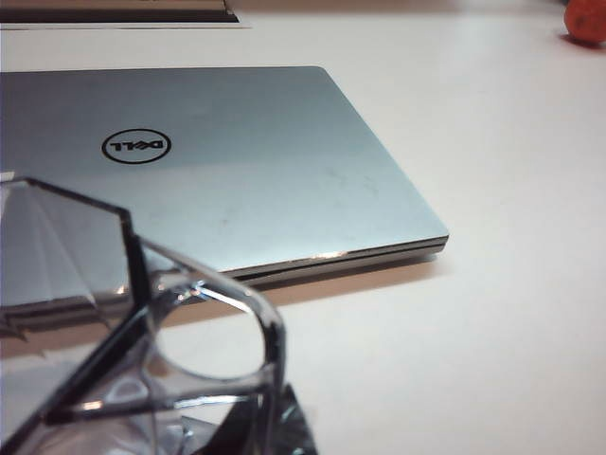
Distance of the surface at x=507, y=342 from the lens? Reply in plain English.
The camera is 0.215 m from the surface at x=507, y=342.
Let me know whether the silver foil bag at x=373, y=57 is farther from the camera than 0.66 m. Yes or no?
I don't see any silver foil bag in this image.
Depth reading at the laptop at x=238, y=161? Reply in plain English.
0.266 m.
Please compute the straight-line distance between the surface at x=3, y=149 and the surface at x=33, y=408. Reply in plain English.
About 0.158 m.
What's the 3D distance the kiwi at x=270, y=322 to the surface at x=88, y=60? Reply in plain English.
I don't see any kiwi in this image.
